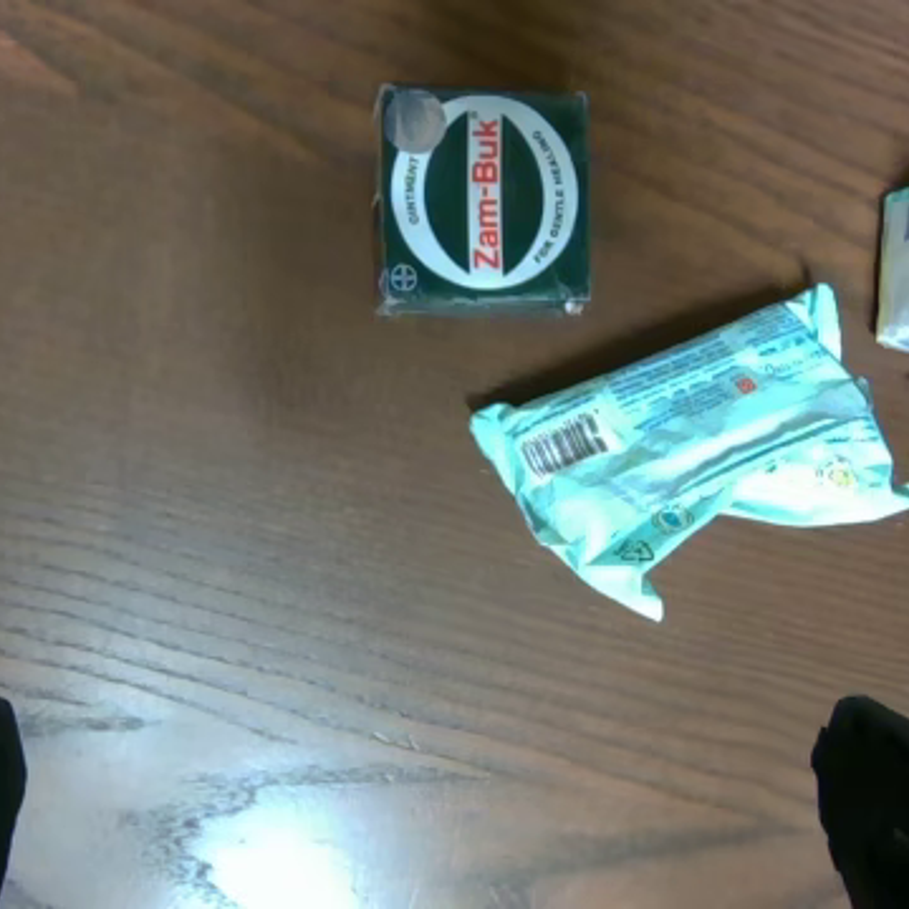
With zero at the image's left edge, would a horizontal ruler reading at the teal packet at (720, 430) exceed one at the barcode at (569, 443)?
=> Yes
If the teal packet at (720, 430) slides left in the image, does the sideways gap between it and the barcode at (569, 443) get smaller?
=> Yes
